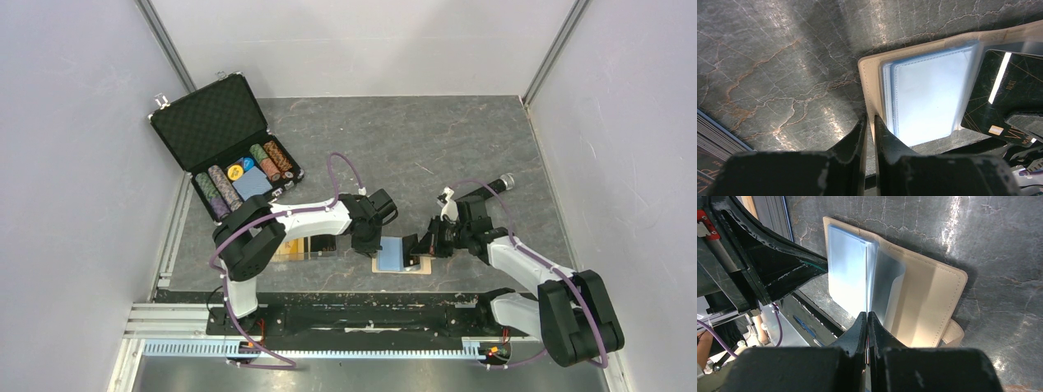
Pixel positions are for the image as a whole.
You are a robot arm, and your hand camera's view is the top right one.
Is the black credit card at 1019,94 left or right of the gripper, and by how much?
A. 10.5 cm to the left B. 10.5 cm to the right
B
